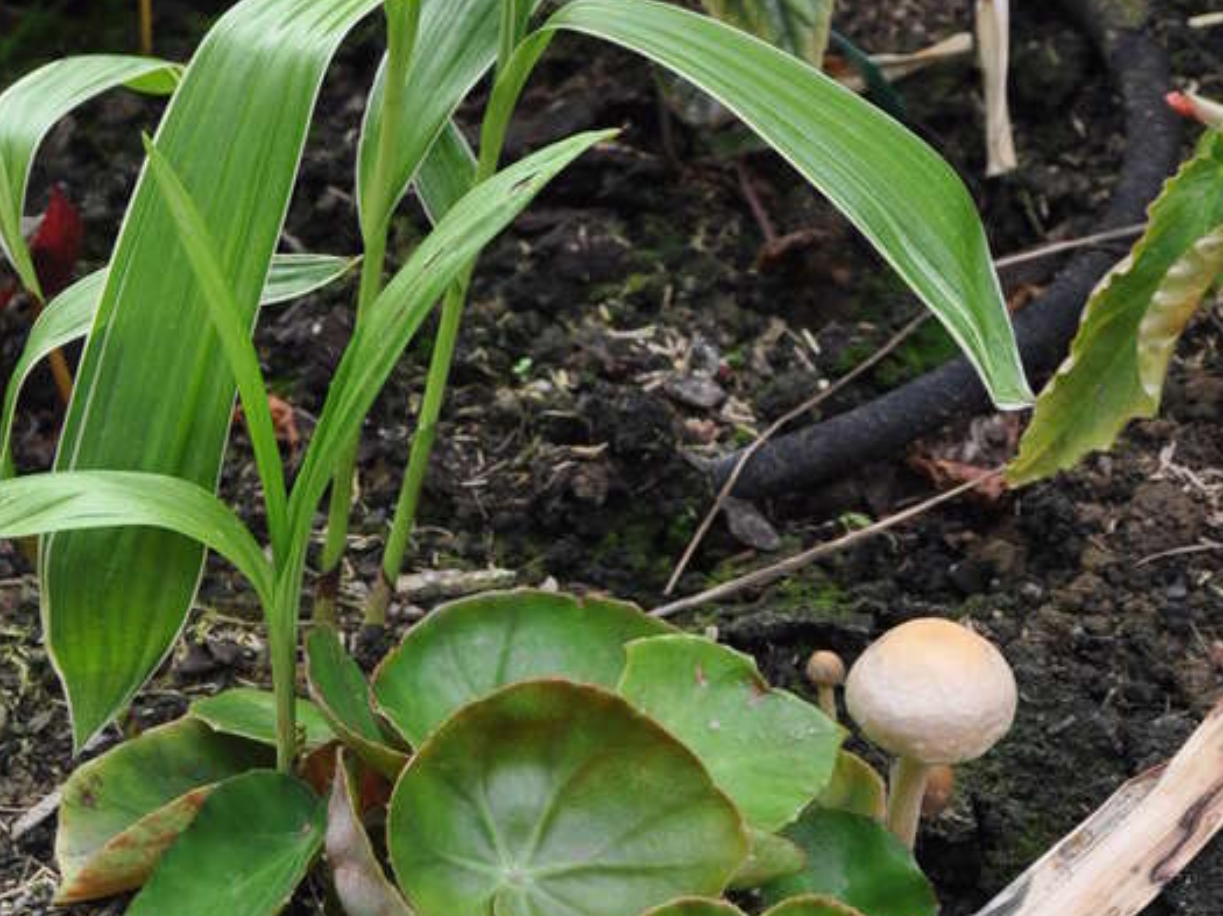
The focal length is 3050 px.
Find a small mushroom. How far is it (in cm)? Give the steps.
Pixel: (928, 705)
Edges: (891, 828), (953, 621)
Size in pixels = sqrt((953 - 891)**2 + (828 - 621)**2) = 216 px
Physical size ~ 4.5 cm
Depth = focal length * physical size / size in pixels = 3050 * 4.5 / 216 = 63.5 cm
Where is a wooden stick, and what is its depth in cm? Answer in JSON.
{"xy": [1098, 872], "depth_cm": 68.9}
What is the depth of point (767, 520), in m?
0.829
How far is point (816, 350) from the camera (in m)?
0.897
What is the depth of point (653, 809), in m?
0.622
